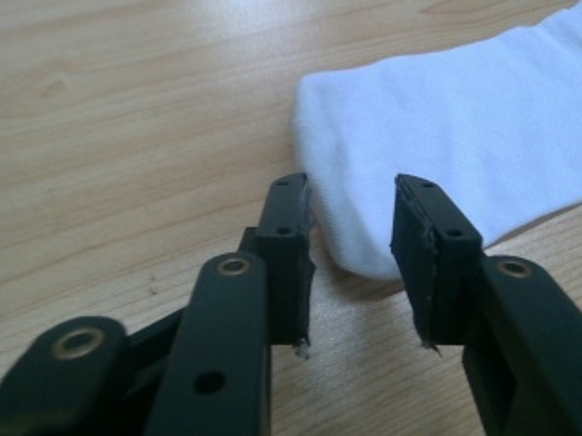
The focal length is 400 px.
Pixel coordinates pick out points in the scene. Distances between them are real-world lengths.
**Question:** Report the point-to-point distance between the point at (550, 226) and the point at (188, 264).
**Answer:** ~0.119 m

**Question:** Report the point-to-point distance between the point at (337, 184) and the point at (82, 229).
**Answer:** ~0.080 m

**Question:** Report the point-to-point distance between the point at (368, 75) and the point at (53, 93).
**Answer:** ~0.118 m

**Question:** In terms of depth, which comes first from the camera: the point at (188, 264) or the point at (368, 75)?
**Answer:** The point at (188, 264)

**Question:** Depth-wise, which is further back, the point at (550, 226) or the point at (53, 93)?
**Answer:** The point at (53, 93)

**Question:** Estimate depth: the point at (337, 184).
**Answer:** ~0.119 m

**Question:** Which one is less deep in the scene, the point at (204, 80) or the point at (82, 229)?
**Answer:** The point at (82, 229)

